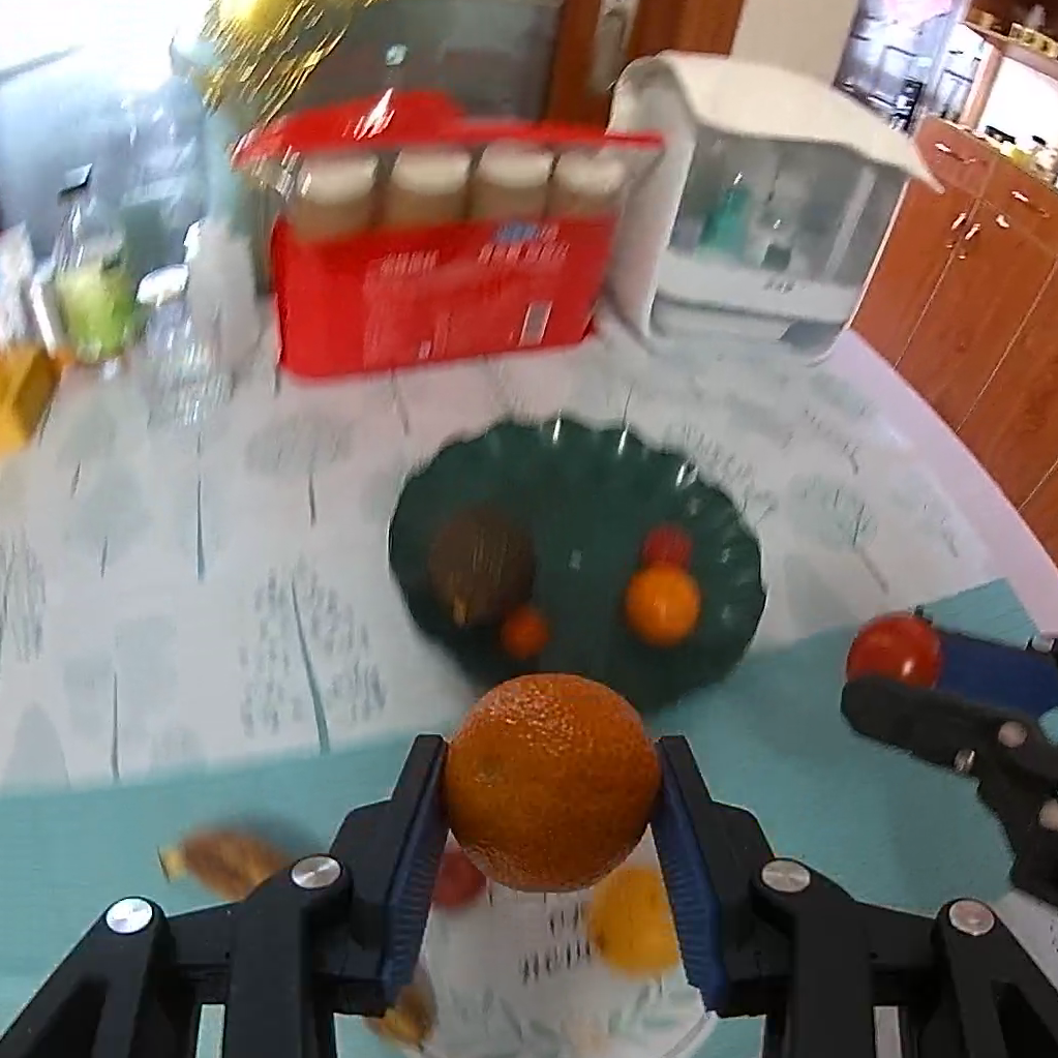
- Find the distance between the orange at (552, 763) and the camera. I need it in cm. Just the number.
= 10.0
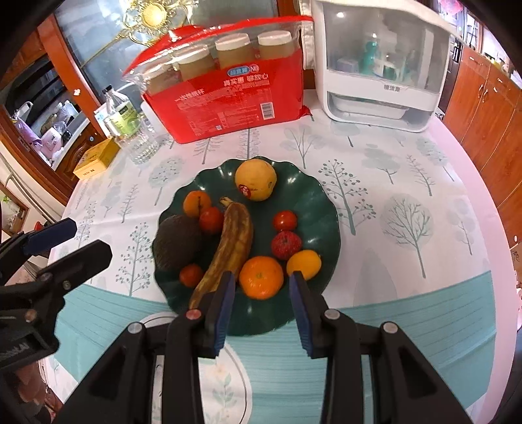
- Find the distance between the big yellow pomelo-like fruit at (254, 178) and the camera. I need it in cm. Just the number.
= 23.9
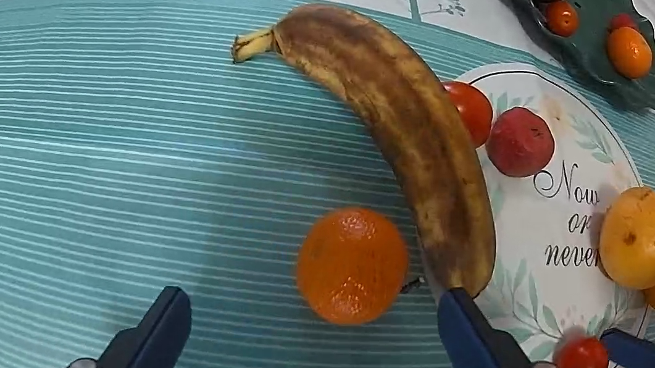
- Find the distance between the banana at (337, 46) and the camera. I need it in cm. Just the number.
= 13.8
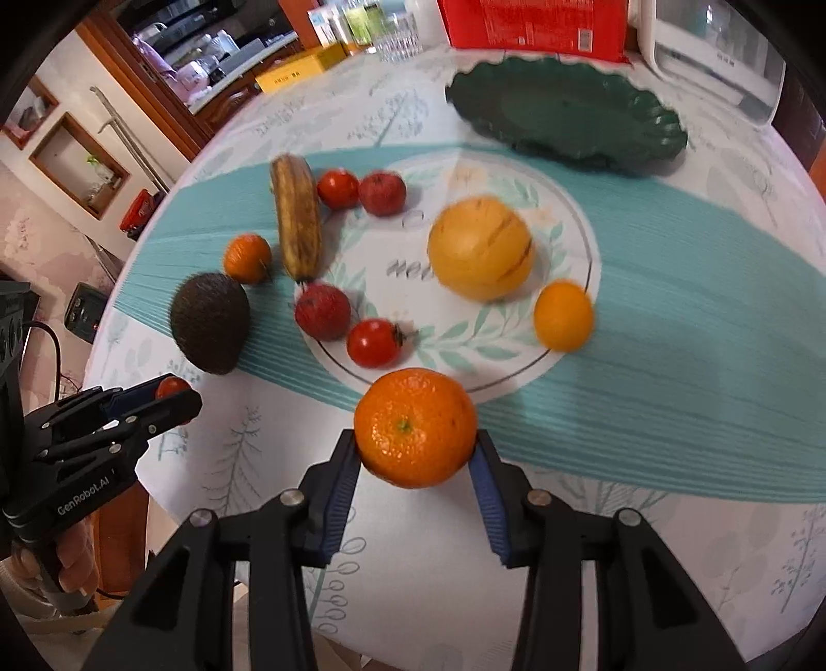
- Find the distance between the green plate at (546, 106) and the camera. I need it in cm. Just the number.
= 21.4
